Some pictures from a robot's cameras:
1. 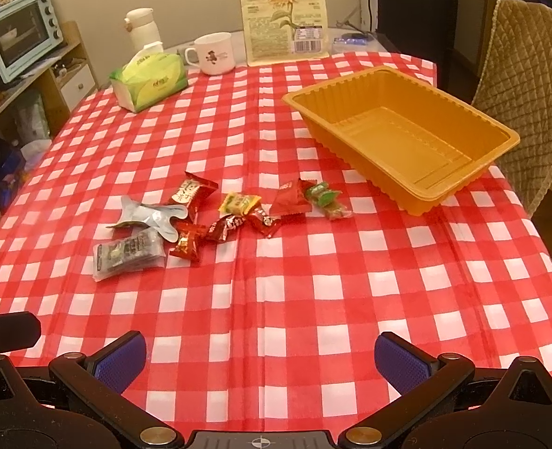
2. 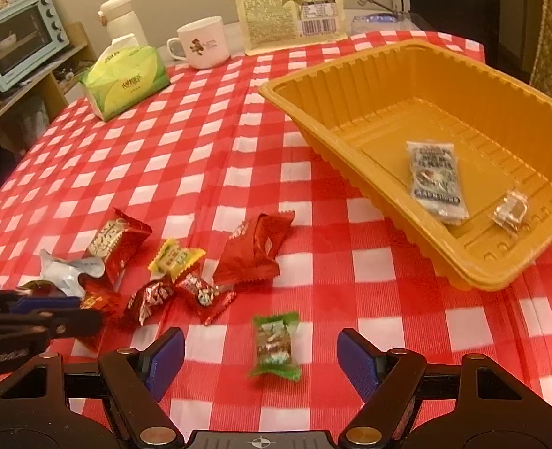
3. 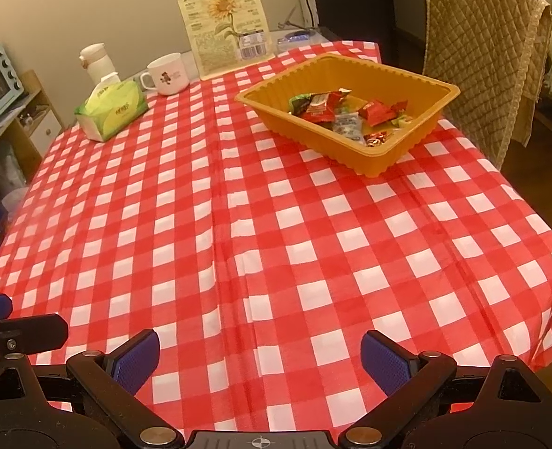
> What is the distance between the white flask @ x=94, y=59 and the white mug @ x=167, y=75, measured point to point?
Around 195 mm, point to point.
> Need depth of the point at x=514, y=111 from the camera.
717 mm.
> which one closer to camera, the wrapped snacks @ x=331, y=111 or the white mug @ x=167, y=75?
The wrapped snacks, it seems.
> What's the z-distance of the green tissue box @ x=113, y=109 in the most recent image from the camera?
I'd estimate 655 mm.
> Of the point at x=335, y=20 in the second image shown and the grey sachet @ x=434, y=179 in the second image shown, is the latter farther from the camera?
no
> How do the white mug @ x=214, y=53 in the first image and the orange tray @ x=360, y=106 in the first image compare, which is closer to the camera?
The orange tray sits closer.
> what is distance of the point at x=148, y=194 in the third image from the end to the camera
About 462 mm.
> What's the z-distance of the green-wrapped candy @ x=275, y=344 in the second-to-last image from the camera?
Estimated at 192 mm.
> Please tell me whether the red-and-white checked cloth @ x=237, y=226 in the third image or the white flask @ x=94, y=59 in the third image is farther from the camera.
The more distant is the white flask.
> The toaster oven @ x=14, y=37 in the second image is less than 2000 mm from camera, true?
yes
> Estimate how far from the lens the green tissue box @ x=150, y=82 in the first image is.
It's 628 mm away.
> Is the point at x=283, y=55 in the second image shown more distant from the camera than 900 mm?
no
